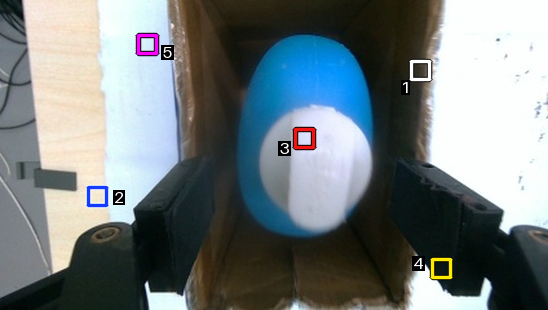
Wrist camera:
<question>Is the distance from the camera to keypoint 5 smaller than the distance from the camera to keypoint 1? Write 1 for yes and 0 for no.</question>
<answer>0</answer>
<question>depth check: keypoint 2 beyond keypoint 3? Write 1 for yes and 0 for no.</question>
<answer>1</answer>
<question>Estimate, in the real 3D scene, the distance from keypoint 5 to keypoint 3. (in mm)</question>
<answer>Best guess: 252 mm.</answer>
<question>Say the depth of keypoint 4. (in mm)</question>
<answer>Approximately 71 mm.</answer>
